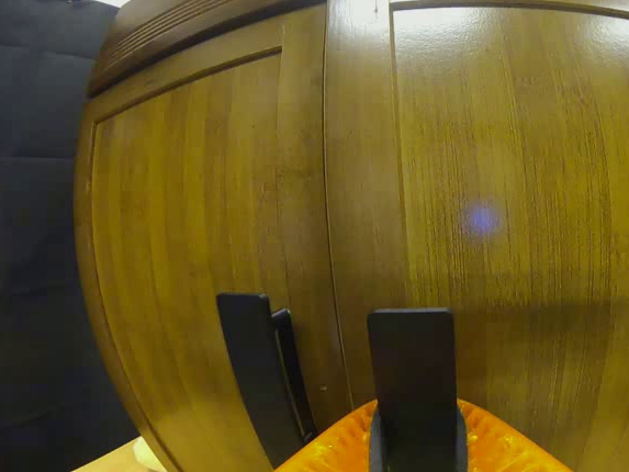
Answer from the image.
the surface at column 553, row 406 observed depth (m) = 0.127
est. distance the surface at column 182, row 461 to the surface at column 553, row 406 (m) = 0.348
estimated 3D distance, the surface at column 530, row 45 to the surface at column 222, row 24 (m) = 0.198
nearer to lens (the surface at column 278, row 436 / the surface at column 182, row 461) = surface at column 278, row 436
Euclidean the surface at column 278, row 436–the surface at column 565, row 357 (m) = 0.156
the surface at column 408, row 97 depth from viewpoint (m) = 0.148
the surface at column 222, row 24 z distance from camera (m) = 0.201
